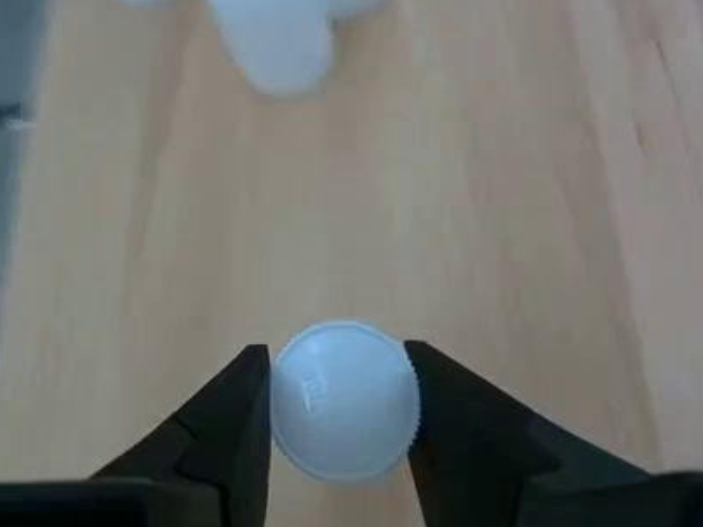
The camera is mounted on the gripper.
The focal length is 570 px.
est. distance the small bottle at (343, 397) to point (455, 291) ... 3.0 inches
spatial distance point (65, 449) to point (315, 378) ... 4.4 inches
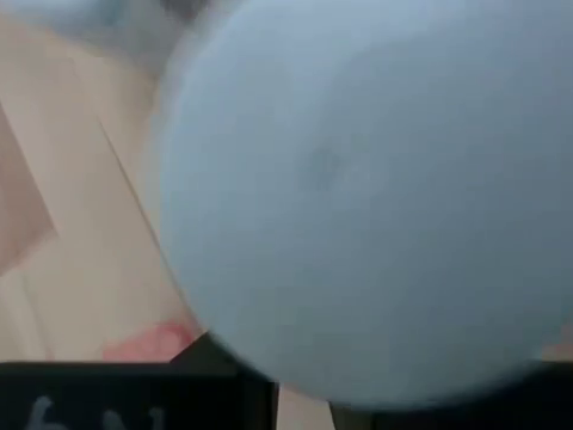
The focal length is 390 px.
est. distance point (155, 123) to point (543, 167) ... 5.0 inches
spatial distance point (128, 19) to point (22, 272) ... 5.3 inches
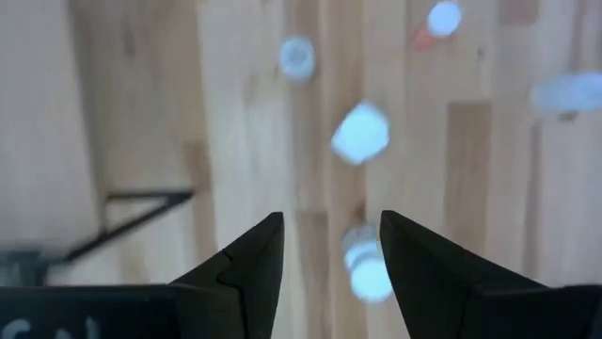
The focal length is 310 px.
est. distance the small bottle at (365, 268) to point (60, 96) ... 10.3 inches
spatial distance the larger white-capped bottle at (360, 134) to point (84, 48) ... 12.7 inches
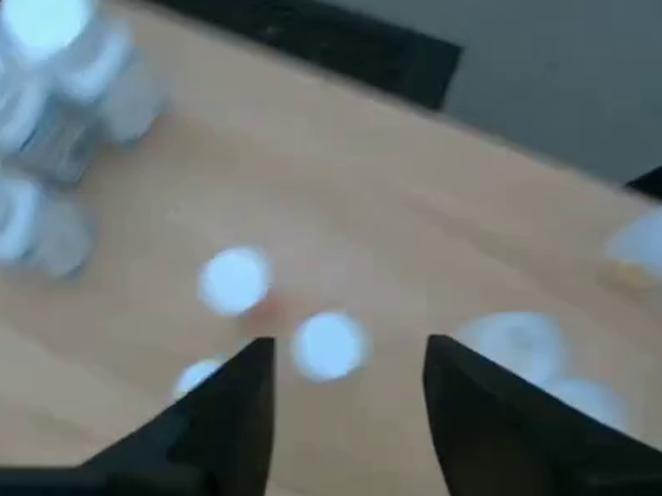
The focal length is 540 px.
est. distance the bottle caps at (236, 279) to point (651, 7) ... 51.4 inches
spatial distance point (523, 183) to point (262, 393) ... 16.0 inches
